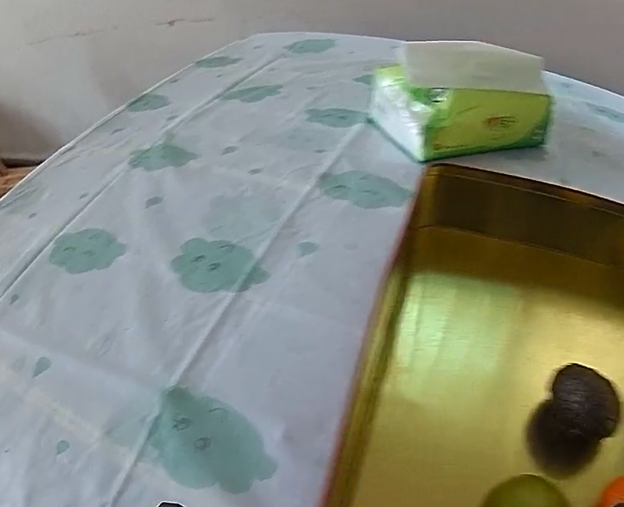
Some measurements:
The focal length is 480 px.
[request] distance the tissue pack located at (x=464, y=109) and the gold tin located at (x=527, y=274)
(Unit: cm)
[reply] About 15.0 cm
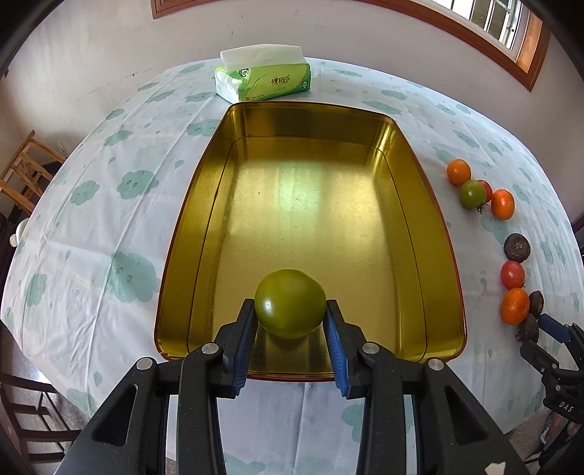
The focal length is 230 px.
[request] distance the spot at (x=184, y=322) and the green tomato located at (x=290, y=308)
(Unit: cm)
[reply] About 7.6 cm
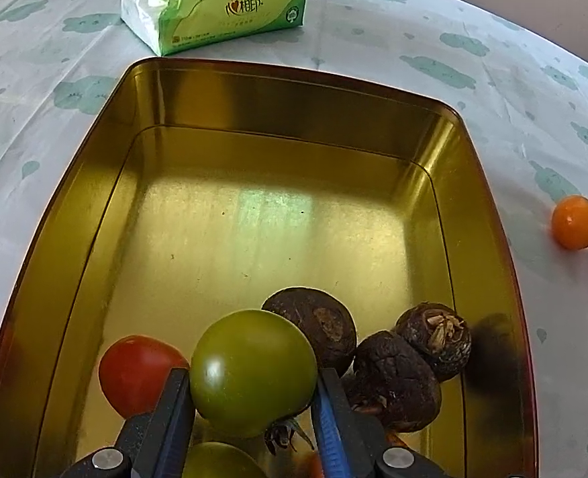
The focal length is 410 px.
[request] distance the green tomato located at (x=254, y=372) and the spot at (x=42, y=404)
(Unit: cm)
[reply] About 9.5 cm
